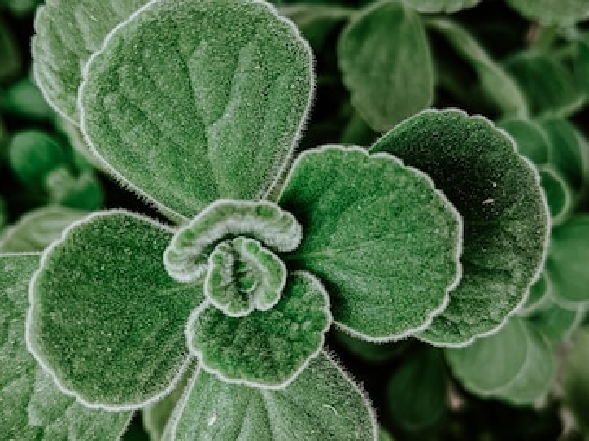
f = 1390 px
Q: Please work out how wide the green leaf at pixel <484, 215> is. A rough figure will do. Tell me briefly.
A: Somewhere near 0.04m.
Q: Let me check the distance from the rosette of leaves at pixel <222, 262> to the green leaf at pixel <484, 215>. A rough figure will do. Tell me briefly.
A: roughly 0.05m
